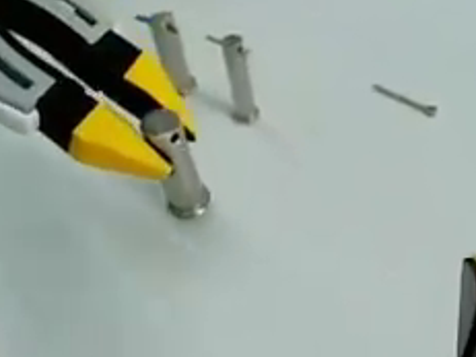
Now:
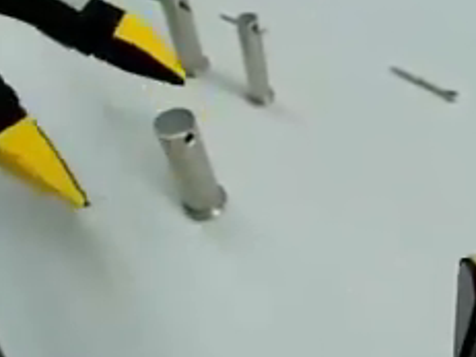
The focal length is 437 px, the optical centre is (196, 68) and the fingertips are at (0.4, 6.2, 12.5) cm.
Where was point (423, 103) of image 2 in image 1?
[406, 119]
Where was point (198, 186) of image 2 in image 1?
[184, 186]
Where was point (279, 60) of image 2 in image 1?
[262, 80]
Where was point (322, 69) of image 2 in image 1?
[307, 87]
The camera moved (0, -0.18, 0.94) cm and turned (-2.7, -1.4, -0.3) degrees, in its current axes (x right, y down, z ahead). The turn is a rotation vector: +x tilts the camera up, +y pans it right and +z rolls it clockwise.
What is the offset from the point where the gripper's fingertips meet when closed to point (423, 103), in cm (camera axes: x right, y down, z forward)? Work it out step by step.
In image 1: (406, 119)
Lens distortion: too large to triangulate
Depth: about 25.2 cm
Right of the camera: about 14.5 cm
Down from the camera: about 2.3 cm
Offset = (right, down, depth) - fingertips = (14.5, 2.3, 25.2) - (0.4, 6.2, 12.5) = (14.1, -3.9, 12.7) cm
Between the fingers? no
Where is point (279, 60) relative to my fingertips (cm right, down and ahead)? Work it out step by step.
In image 1: (262, 80)
Lens distortion: small
With the camera's turn undone = (262, 80) rotated by (2.7, 1.4, 0.3) degrees = (273, 60)
Shift in x = 273 - 279 = -6 px, too small to triangulate
Depth: about 32.3 cm
Right of the camera = (x - centre x) * depth / focal length = (279 - 196) * 32.3 / 437 = 6.1 cm
Down from the camera = (y - centre y) * depth / focal length = (60 - 68) * 32.3 / 437 = -0.6 cm
Offset = (right, down, depth) - fingertips = (6.1, -0.6, 32.3) - (0.4, 6.2, 12.5) = (5.7, -6.8, 19.8) cm
Between the fingers? no
